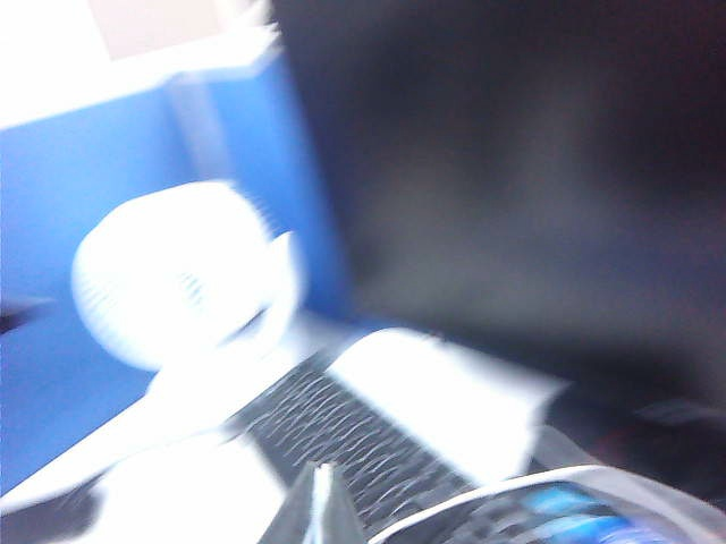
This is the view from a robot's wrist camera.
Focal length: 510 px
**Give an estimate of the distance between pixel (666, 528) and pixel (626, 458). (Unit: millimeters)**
72 mm

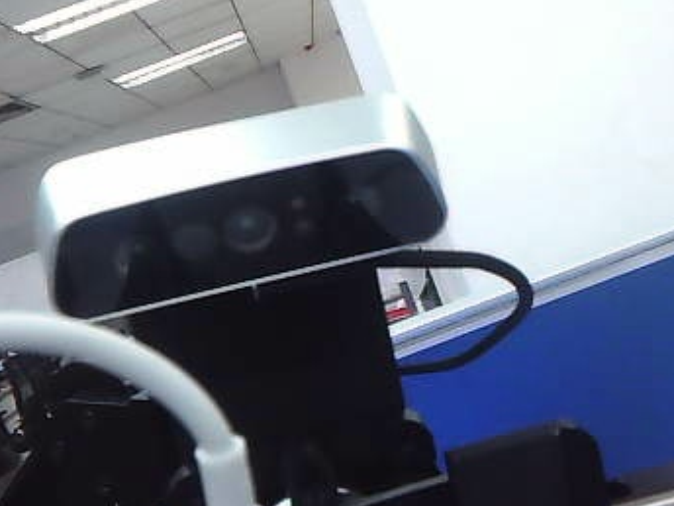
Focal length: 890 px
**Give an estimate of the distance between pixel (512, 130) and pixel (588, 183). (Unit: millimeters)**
209 mm

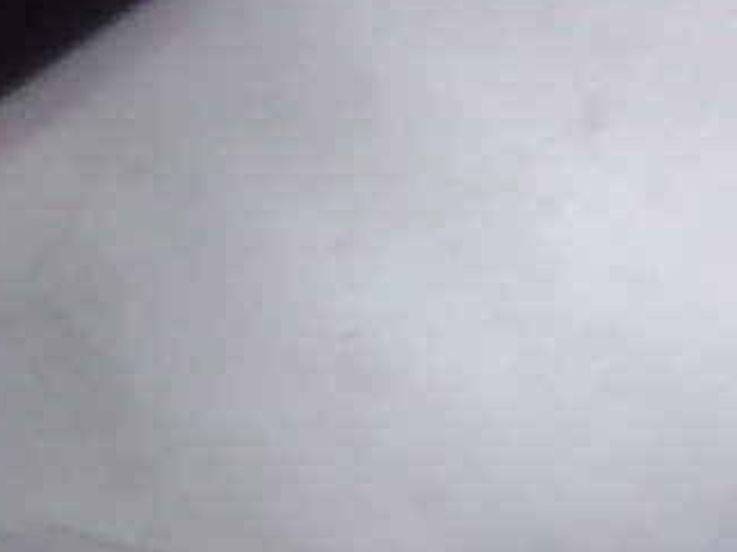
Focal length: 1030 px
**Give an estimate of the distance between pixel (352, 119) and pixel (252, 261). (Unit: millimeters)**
22 mm

